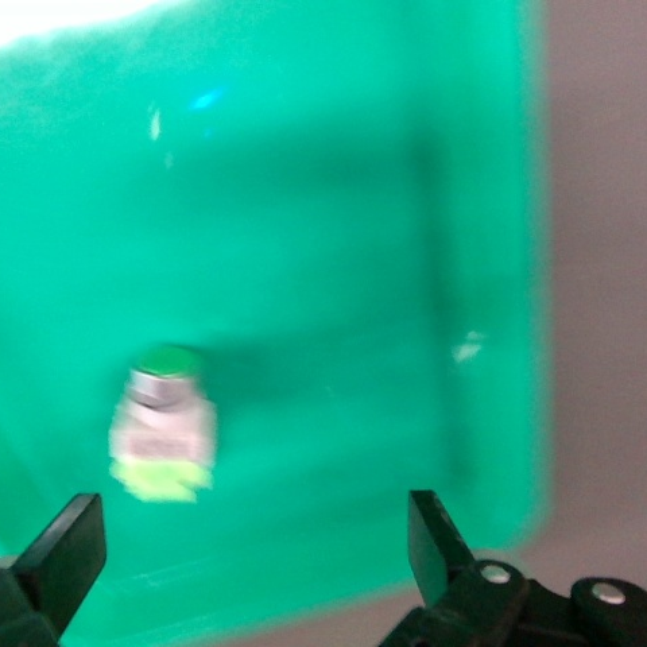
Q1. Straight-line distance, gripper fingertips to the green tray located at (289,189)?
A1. Roughly 12.7cm.

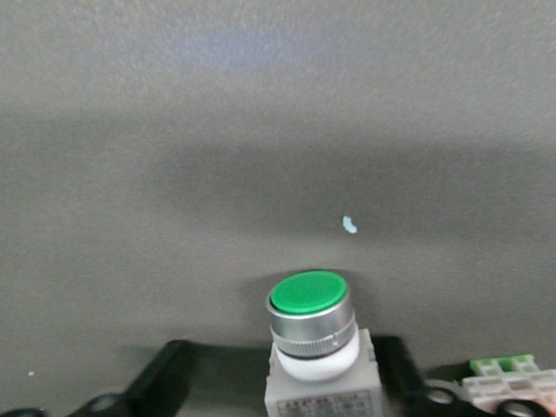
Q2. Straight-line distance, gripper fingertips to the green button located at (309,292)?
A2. Roughly 5.7cm.

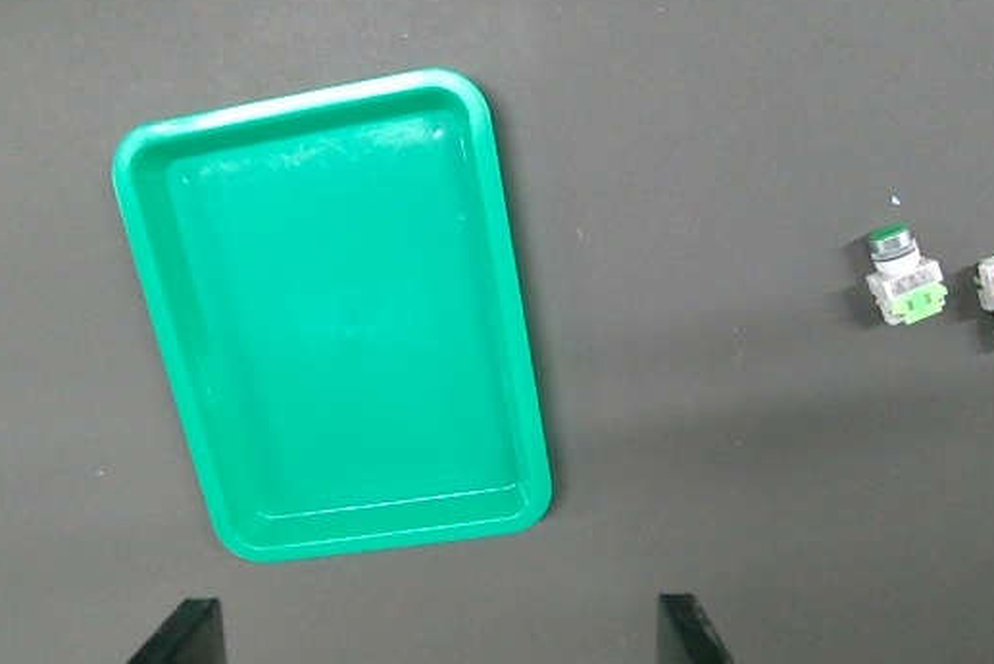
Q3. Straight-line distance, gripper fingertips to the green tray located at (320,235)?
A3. Roughly 41.9cm.

